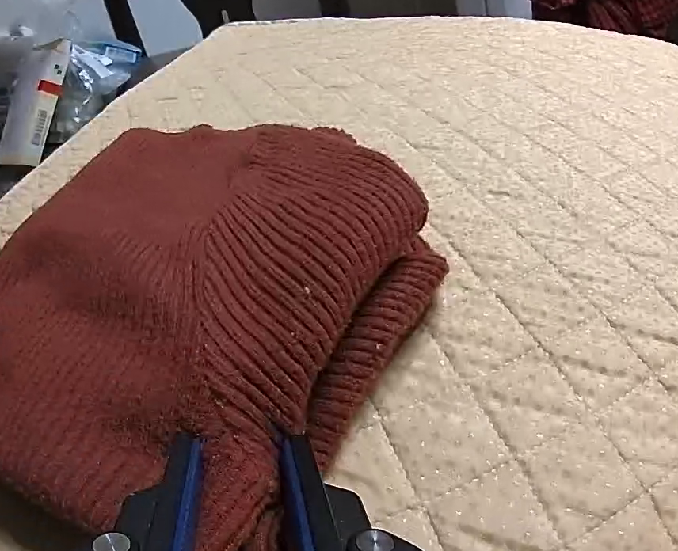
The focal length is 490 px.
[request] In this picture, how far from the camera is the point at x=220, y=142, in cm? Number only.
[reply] 22.1
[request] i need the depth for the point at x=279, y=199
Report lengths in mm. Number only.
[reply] 162
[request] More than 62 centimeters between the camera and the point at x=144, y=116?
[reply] No
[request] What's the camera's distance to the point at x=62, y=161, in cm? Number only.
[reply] 35.0
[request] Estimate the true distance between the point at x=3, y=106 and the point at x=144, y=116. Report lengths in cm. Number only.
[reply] 23.7
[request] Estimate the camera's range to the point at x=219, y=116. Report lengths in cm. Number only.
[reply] 33.2
